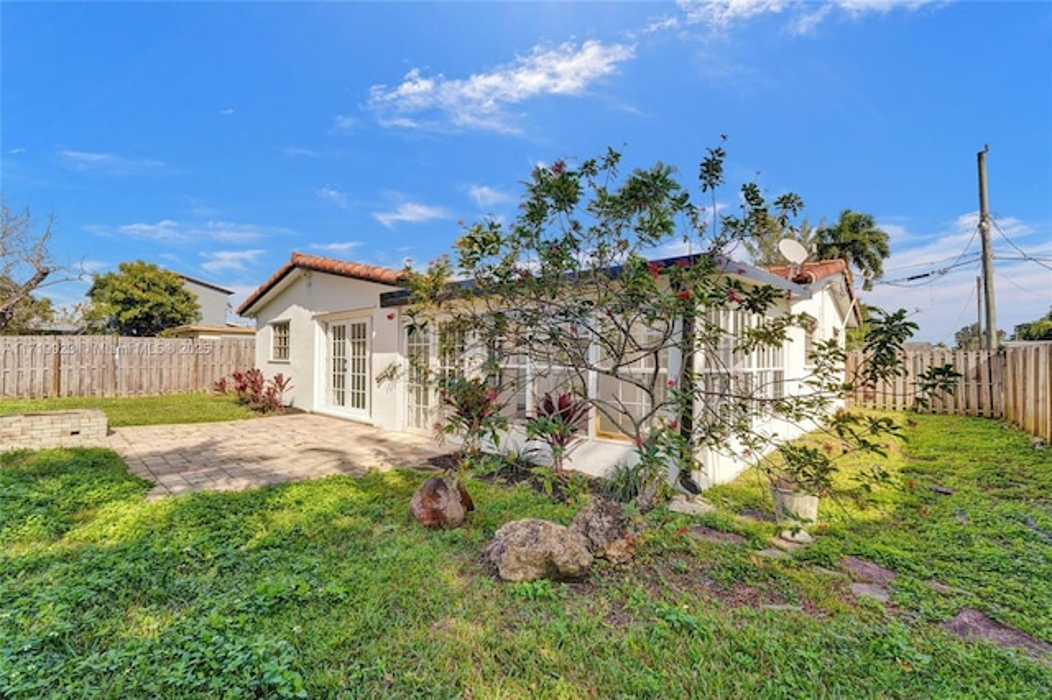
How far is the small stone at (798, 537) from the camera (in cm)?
459.0
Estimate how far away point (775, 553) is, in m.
4.227
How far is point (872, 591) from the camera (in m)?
3.571
